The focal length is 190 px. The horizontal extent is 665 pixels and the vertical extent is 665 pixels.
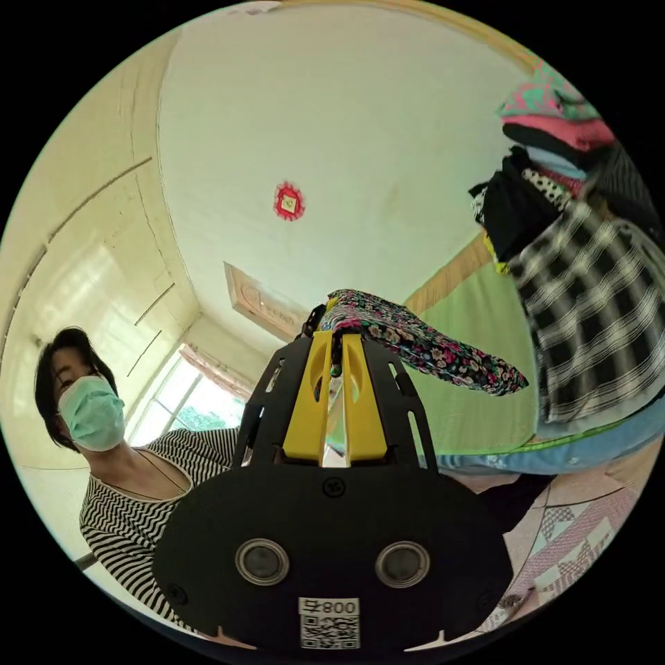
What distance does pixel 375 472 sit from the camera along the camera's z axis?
0.049m

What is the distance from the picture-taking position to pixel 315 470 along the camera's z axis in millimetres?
49

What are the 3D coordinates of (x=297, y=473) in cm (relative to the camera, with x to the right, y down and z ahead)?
(-1.1, 3.9, 4.8)

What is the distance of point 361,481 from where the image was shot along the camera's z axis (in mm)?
46

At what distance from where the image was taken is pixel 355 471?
0.049 metres

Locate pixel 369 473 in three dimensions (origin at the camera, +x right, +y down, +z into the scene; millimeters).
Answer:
(10, 39, 48)

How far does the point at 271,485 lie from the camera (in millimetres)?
44

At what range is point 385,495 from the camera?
0.042m

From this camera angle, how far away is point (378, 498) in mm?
42

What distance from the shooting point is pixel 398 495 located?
1.66 inches

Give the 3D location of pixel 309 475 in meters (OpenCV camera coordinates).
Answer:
(-0.007, 0.039, 0.047)
